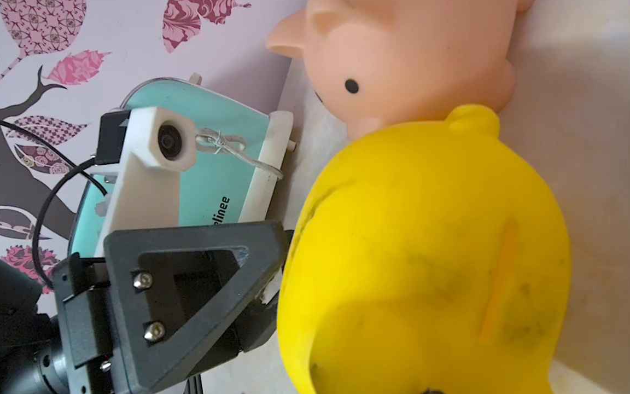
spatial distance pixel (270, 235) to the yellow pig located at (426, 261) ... 8 centimeters
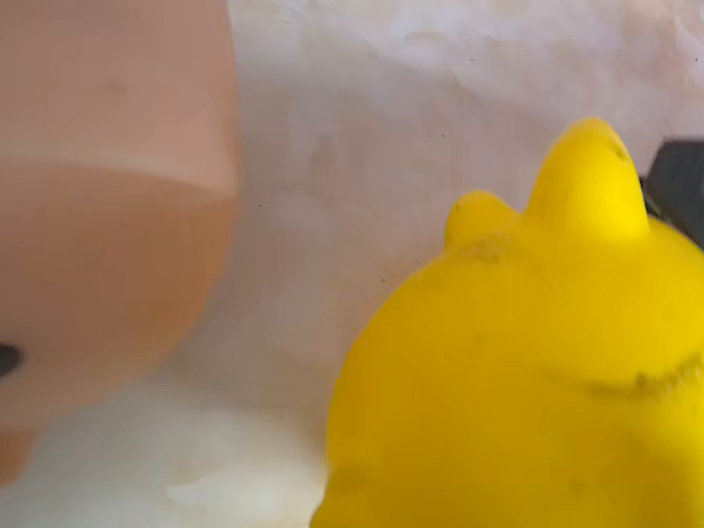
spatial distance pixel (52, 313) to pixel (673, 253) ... 10 centimeters
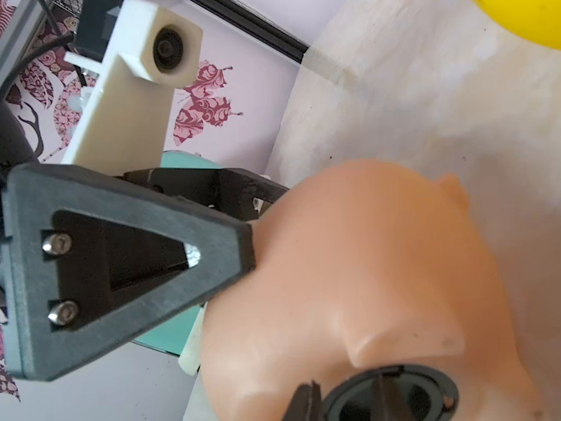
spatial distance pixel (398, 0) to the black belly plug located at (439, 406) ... 39 centimeters
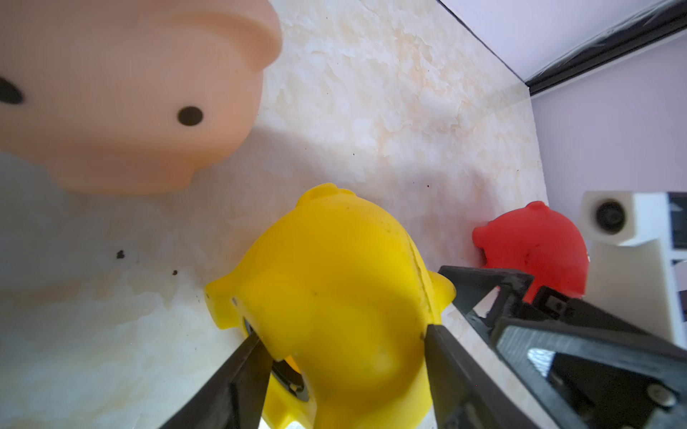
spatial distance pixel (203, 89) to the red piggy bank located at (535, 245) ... 33 centimeters
